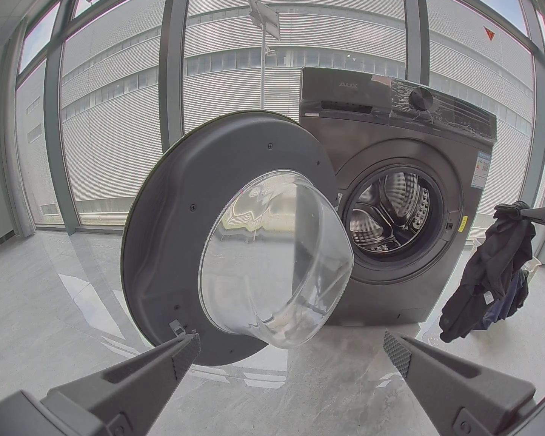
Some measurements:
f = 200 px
* **the spot at (355, 338) distance from viewpoint:** 627 mm
* **farther from camera (the spot at (407, 106) vs the spot at (426, 262)):** The spot at (426, 262)
* **camera-nearest of the spot at (453, 206) and the spot at (165, 132):** The spot at (453, 206)
* **the spot at (432, 92) observed depth:** 358 mm
